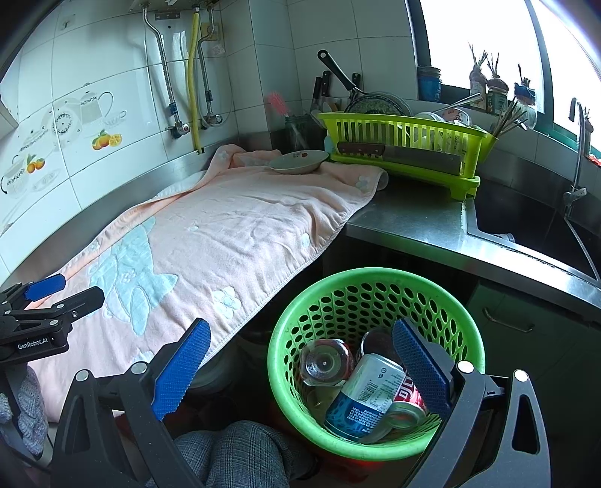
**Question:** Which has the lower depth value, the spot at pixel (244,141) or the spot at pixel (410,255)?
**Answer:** the spot at pixel (410,255)

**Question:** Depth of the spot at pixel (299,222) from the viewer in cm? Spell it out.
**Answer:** forty-one centimetres

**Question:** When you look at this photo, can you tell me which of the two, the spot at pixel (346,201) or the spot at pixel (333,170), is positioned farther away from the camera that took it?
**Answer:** the spot at pixel (333,170)

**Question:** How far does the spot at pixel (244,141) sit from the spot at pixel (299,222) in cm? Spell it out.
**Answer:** sixty centimetres

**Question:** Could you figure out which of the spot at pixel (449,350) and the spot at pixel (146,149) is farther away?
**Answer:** the spot at pixel (146,149)

